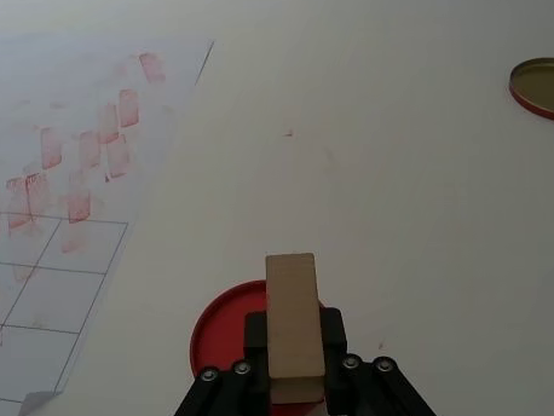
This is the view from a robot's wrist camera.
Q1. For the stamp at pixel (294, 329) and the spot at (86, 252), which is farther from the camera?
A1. spot at (86, 252)

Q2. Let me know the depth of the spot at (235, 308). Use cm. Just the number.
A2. 22.1

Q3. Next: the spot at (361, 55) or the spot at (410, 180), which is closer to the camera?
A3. spot at (410, 180)

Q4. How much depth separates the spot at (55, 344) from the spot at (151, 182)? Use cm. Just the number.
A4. 5.8

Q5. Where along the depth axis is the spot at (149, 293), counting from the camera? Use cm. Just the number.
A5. 23.9

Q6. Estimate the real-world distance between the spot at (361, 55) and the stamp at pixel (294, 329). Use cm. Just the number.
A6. 24.4

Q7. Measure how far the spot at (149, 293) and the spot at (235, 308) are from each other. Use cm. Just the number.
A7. 4.8

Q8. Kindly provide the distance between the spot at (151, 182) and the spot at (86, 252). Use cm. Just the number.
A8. 5.5

